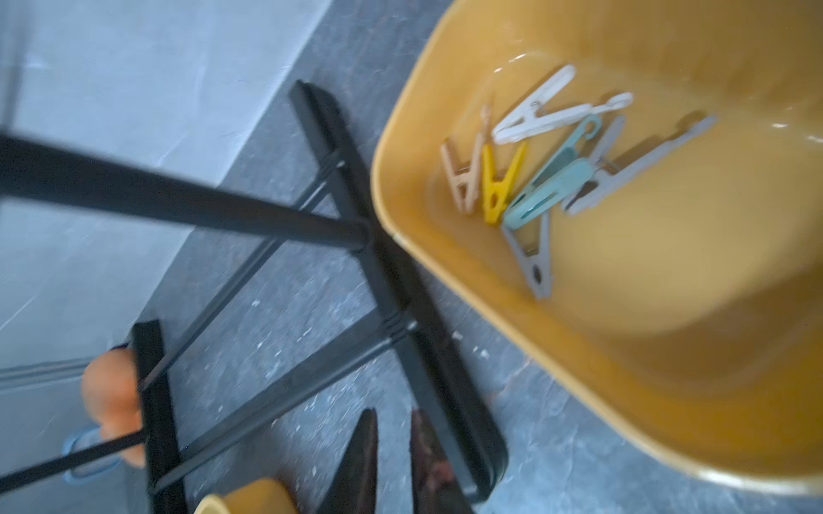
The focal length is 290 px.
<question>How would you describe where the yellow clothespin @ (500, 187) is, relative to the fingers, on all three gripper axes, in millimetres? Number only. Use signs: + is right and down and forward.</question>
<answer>+72, -38, +144</answer>
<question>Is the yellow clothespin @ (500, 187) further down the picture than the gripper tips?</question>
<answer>no</answer>
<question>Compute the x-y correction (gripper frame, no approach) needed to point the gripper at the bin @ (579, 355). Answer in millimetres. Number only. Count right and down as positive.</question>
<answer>+101, +29</answer>
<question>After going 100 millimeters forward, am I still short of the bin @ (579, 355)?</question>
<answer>no</answer>
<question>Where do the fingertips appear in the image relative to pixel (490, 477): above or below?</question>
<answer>above</answer>
